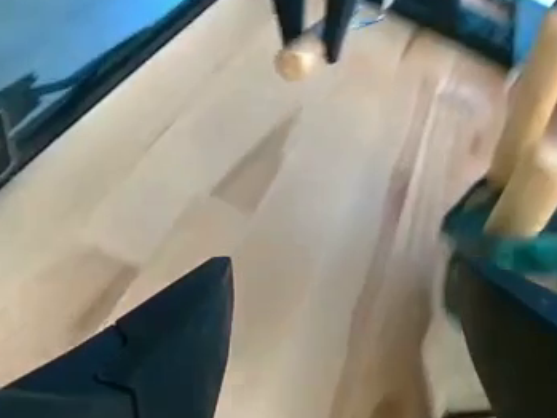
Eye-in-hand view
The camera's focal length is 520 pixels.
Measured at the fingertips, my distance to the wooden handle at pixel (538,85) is 0.15 metres.
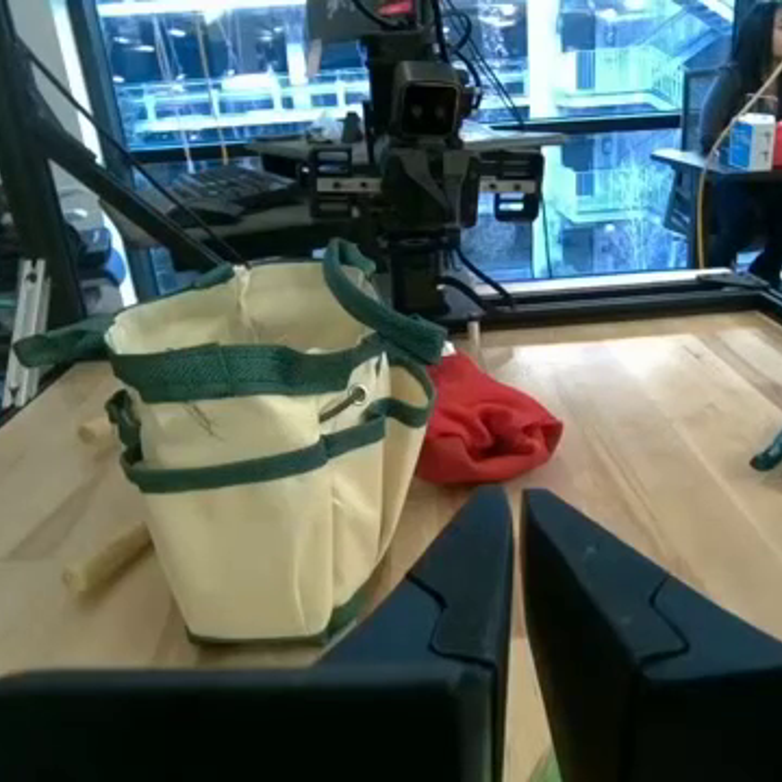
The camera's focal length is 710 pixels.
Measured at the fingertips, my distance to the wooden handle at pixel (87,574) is 0.34 metres.
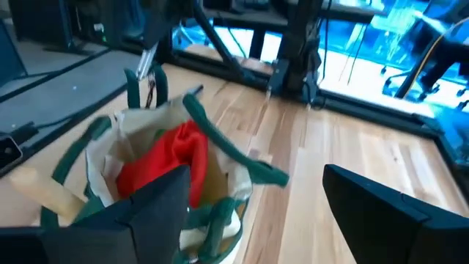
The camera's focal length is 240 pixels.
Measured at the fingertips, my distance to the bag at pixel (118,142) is 0.23 metres.
